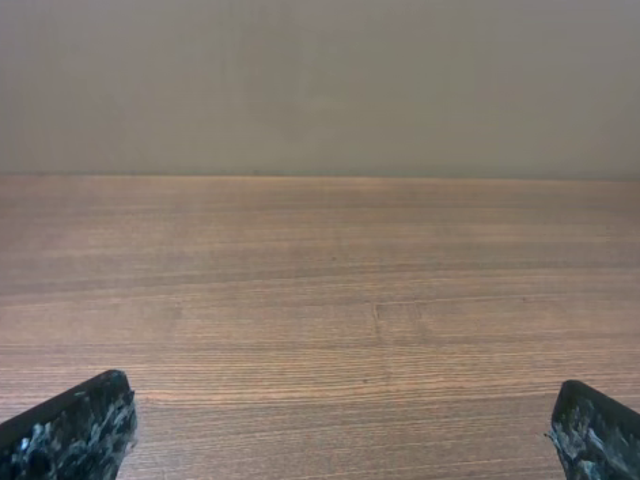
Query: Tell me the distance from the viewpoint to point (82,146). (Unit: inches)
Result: 23.7
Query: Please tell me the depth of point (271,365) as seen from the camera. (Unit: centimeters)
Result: 32.3
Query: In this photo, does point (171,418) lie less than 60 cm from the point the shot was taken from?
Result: yes
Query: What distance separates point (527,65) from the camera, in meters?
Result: 0.566
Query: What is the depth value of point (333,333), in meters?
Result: 0.351
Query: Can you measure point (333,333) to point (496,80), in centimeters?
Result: 43.0
